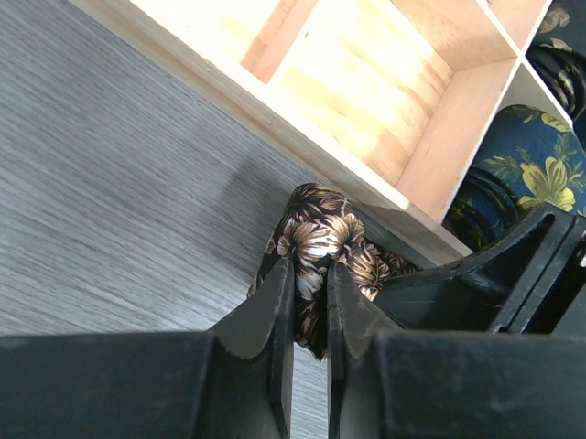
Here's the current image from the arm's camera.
### Estimate depth: the spot at pixel [378, 287].
0.162m.

### Determine whether the spot at pixel [526, 191] is positioned at a distance of less than 0.1m from the camera.
No.

### I want to know how far the spot at pixel [515, 245] is from the spot at pixel [526, 191].
0.070m.

### the spot at pixel [206, 91] vs the spot at pixel [515, 245], which is further away
The spot at pixel [206, 91].

### I want to know how far the spot at pixel [166, 168] is from the camera.
0.191m.

